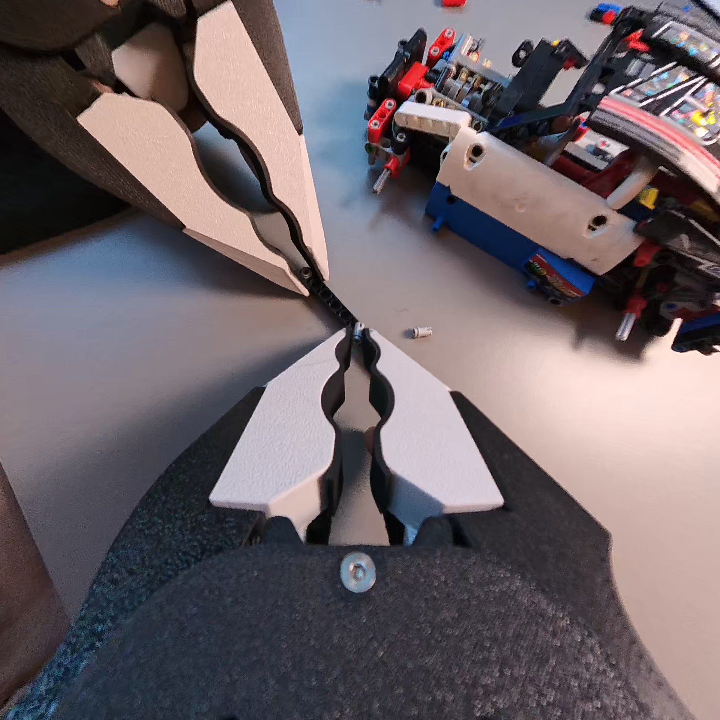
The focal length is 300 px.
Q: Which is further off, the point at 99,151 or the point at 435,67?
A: the point at 435,67
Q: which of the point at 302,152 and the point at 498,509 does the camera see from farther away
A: the point at 302,152
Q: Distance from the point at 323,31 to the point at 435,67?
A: 98 mm
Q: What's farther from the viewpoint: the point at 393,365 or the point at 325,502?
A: the point at 393,365
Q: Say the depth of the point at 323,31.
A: 210 mm
